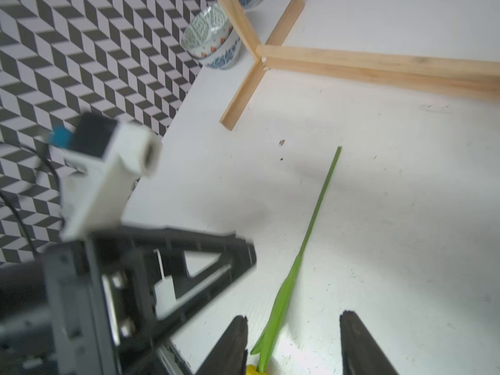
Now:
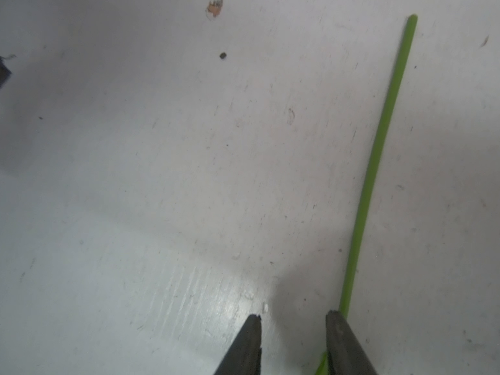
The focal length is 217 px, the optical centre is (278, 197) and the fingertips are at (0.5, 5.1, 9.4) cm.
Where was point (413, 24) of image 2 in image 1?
[339, 149]
